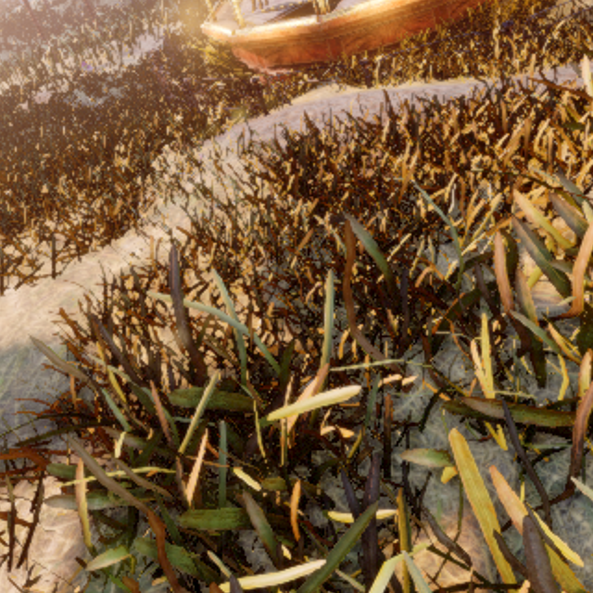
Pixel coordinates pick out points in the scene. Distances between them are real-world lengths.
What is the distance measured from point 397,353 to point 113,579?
199 cm

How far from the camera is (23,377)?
465 centimetres

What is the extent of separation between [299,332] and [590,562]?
6.61 feet

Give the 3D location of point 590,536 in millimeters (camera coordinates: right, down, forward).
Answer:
(1172, 952, 2808)

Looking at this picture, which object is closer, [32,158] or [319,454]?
[319,454]

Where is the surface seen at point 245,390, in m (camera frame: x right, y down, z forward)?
(-0.31, 0.51, 3.44)

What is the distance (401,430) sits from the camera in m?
3.41

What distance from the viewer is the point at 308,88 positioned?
34.2 ft

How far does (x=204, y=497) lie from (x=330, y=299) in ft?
3.91

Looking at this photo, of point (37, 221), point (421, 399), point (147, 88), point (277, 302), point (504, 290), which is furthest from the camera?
point (147, 88)

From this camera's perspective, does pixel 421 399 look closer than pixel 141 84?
Yes

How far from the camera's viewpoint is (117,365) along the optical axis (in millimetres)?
4150

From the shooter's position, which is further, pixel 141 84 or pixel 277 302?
pixel 141 84

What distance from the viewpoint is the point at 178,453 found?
2947 millimetres

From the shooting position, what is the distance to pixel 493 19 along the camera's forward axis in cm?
978

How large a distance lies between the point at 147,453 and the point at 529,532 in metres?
1.96

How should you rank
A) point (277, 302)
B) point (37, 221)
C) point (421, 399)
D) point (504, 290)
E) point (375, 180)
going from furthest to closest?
1. point (37, 221)
2. point (375, 180)
3. point (277, 302)
4. point (421, 399)
5. point (504, 290)

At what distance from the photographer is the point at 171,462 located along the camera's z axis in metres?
3.30

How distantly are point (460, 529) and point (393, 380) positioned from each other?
1.04 meters

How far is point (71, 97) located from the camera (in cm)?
1505

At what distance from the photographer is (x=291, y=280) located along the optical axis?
441cm

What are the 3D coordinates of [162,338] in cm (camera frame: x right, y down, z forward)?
(-105, 30, 454)

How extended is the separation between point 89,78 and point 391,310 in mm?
15005
